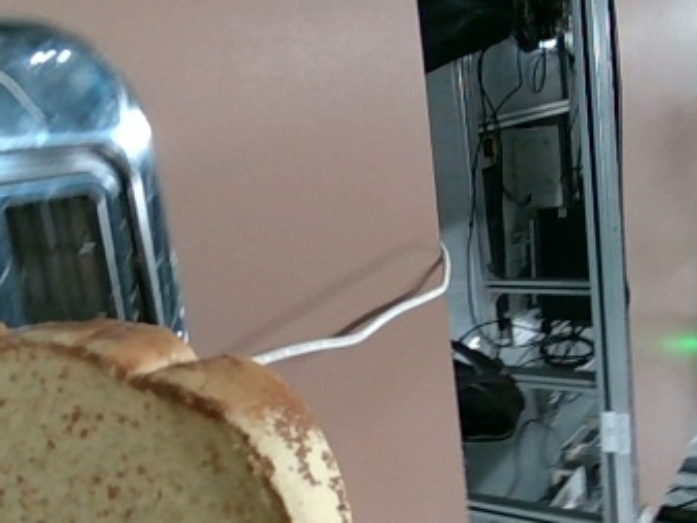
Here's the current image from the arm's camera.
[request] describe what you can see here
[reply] a slice of bread is up close in the lower left, with a shiny metal appliance behind it on a pinkish-brown surface. past the edge of that surface there's a metal frame full of dark cables and equipment. another pinkish surface on the right has a green glow on it.
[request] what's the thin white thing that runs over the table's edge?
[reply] it's a white cord.
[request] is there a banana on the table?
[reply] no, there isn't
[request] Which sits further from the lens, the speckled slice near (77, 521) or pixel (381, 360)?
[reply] pixel (381, 360)
